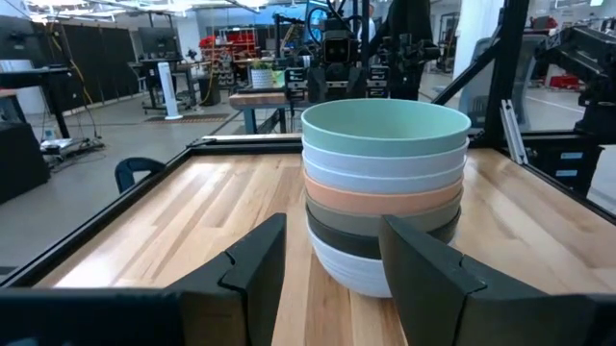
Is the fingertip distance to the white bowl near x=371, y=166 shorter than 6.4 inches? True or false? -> true
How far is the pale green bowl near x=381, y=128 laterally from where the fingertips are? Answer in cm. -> right by 7.0 centimetres
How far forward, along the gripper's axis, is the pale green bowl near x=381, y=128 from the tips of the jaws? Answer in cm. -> about 25.4 centimetres
